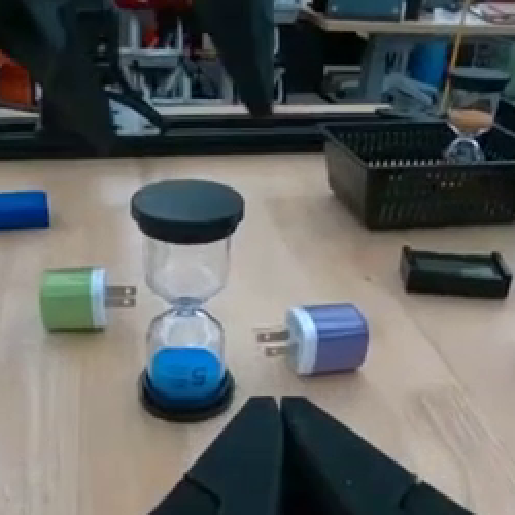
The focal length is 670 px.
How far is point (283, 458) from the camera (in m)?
0.083
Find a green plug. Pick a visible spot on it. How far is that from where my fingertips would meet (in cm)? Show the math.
Where the fingertips would meet: at (276, 423), depth ≈ 10.9 cm
Green plug: at (73, 299), depth ≈ 35.7 cm
Ahead = object depth - fingertip depth = 35.7 - 10.9 = 24.8 cm
Right of the fingertips ≈ -8.4 cm
Down from the fingertips ≈ -2.4 cm
Straight-line distance = sqrt(ahead^2 + right^2 + down^2) = sqrt(24.8^2 + (-8.4)^2 + (-2.4)^2) = 26.3 cm
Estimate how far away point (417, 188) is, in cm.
47.5
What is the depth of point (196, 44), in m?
2.196
